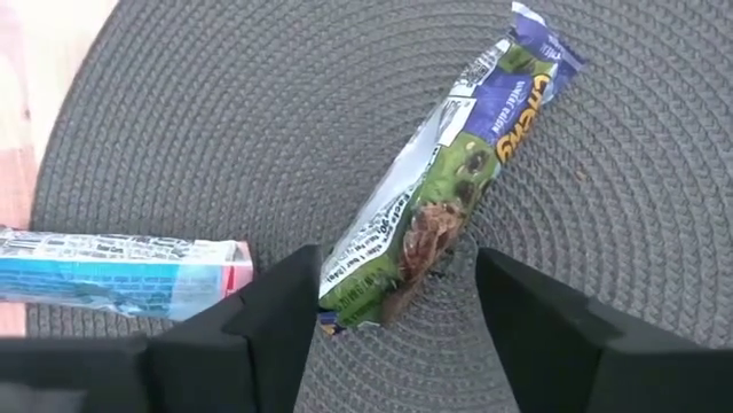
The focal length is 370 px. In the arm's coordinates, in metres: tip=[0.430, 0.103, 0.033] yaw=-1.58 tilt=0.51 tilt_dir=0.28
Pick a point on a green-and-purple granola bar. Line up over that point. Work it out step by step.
Green-and-purple granola bar: pixel (451, 172)
Where the gripper would land: (403, 267)
Gap right in the image ≈ 0.016 m
Gap up in the image ≈ 0.030 m
Image right, in the arm's axes = (cos(yaw), sin(yaw)) = (cos(-1.58), sin(-1.58)) = (-0.009, -1.000)
Image up, in the arm's axes = (-sin(yaw), cos(yaw)) = (1.000, -0.009)
Move = gap right × image right + gap up × image up = 0.016 × (-0.009, -1.000) + 0.030 × (1.000, -0.009) = (0.030, -0.016) m
Goal = tip + move = (0.430, 0.103) + (0.030, -0.016) = (0.460, 0.087) m
Length of the move = √(0.030² + (-0.016)²) = 0.034 m
Lined up before moving (within 0.02 m)? 0.034 ≥ 0.02, so no
